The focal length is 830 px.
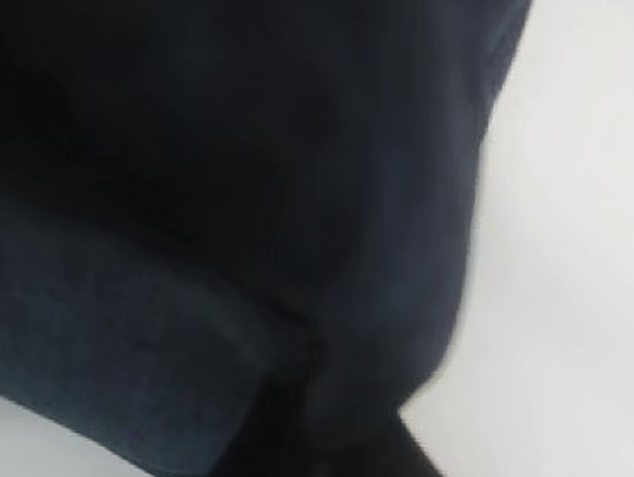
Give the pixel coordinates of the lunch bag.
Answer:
(190,87)

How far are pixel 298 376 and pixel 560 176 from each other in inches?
7.24

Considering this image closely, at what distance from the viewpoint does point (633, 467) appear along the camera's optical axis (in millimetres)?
255

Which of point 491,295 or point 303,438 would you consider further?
point 491,295

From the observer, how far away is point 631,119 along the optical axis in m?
0.28

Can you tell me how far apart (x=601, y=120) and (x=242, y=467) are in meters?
0.22

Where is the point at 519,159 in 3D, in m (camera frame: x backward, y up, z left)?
(-0.272, 0.026, -0.066)

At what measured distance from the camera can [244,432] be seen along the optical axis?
9.8 cm

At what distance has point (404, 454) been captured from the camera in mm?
93

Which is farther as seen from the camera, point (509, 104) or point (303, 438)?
point (509, 104)

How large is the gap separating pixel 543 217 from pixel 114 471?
15.1 centimetres

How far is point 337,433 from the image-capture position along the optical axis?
0.10 m

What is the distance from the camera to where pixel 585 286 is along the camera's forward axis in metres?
0.27

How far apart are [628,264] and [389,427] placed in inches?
7.62

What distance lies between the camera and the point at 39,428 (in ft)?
0.76

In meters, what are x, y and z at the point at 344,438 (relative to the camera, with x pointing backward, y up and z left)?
(-0.098, -0.023, -0.003)

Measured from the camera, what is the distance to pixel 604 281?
0.27 meters
